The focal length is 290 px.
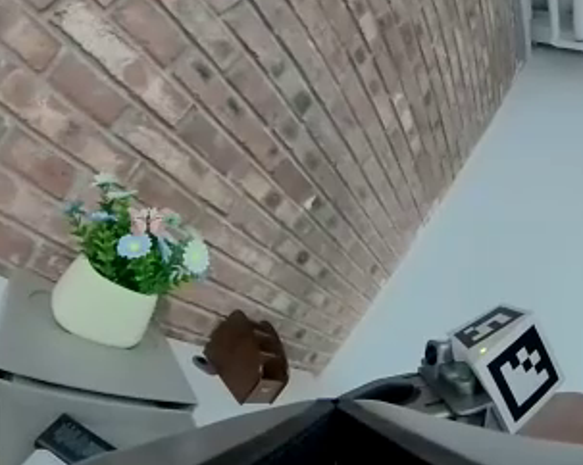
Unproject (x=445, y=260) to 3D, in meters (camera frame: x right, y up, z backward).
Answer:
(0.539, -0.092, -0.929)

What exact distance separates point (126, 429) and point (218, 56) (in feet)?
1.707

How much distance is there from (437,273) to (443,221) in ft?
0.699

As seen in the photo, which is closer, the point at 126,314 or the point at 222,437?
the point at 222,437

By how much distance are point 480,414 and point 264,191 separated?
502mm

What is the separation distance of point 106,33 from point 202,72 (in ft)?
0.489

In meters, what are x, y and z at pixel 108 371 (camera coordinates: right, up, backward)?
(-0.210, -0.150, -0.283)

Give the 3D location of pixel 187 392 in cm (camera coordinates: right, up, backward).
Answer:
(-14.2, -20.8, -34.5)

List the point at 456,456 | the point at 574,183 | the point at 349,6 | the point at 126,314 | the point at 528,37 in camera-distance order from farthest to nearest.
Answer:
1. the point at 528,37
2. the point at 574,183
3. the point at 349,6
4. the point at 126,314
5. the point at 456,456

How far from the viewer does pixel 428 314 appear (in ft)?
2.872

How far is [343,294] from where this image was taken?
2.852 feet

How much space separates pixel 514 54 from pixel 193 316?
166.1 cm

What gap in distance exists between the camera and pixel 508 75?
1061 millimetres

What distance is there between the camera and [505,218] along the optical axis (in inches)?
34.45

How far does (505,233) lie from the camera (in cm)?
85.0

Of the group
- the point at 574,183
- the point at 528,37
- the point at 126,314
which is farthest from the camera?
the point at 528,37

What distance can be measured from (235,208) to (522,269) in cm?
89.0

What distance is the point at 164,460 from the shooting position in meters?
0.061

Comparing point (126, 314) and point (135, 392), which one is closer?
point (135, 392)

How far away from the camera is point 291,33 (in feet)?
1.563

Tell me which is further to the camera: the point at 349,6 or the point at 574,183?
the point at 574,183

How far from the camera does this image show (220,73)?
0.441 metres

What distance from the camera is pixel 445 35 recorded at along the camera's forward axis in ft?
2.326
